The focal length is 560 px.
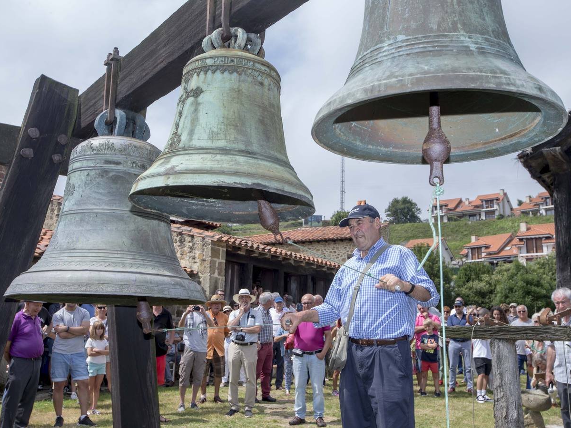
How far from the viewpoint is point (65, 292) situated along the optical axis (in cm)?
235

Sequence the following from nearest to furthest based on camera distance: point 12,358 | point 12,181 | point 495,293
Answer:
point 12,181, point 12,358, point 495,293

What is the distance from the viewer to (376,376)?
2.94 m

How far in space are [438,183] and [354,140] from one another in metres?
0.53

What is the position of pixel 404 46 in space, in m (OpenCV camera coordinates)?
(0.37, -0.53, 1.78)

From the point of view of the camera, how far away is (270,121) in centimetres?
241

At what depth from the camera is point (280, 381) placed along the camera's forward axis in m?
11.6

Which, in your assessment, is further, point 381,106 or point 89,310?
point 89,310

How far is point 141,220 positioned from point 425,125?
1.42 metres

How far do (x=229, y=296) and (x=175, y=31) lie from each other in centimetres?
1287

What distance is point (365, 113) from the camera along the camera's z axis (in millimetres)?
2211

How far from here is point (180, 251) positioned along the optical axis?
44.9ft

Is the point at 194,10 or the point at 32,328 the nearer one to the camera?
the point at 194,10

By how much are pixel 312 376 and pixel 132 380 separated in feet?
16.6

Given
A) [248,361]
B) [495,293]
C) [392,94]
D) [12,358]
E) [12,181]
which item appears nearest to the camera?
[392,94]

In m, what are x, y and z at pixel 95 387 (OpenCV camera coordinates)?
(-2.81, 2.57, 8.31)

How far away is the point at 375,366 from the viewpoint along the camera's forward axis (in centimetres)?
296

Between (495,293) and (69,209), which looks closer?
(69,209)

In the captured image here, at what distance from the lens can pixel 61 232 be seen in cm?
273

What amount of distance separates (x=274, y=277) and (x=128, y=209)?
1524cm

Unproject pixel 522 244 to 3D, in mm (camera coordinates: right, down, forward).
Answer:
(27248, 3527, 64999)

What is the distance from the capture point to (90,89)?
3.62m

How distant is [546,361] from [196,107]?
685 centimetres
